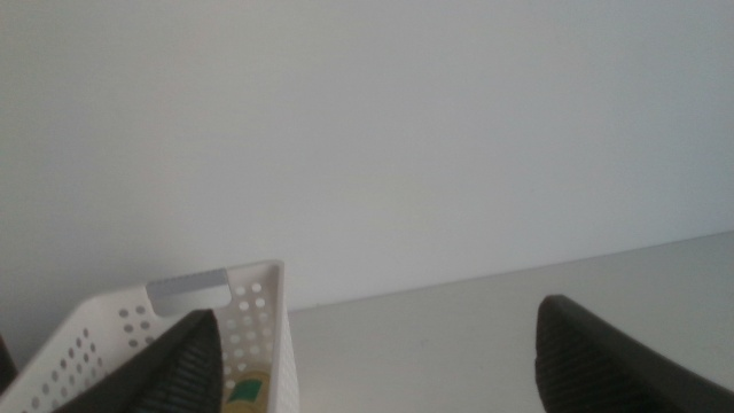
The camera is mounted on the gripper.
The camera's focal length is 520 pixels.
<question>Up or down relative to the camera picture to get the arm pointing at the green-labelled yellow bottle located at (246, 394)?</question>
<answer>Shift down.</answer>
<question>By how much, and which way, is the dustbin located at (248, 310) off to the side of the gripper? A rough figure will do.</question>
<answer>Just about 5 inches to the left.</answer>
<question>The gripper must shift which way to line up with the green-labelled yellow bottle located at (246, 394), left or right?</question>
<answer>That's left.</answer>
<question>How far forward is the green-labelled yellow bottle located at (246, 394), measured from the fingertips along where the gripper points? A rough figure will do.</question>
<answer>Close to 10 inches.</answer>
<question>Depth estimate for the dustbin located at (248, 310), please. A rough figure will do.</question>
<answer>Somewhere near 19 inches.</answer>
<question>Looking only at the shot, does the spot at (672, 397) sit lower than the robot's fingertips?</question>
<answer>Yes.</answer>
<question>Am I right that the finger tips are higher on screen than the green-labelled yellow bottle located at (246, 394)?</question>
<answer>Yes.</answer>
